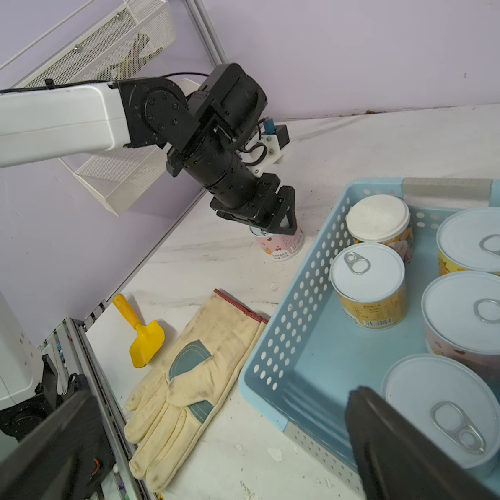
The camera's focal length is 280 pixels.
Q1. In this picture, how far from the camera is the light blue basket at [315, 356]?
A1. 347 mm.

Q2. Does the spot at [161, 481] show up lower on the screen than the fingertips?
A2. Yes.

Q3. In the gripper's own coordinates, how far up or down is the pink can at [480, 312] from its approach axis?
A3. Down: 69 mm.

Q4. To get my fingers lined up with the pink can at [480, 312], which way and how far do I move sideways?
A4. Right: 221 mm.

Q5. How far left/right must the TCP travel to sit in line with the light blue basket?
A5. Right: 115 mm.

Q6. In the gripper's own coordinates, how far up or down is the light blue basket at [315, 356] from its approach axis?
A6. Down: 183 mm.

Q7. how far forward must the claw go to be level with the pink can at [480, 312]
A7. 129 mm.

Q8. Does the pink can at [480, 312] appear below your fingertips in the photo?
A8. No.

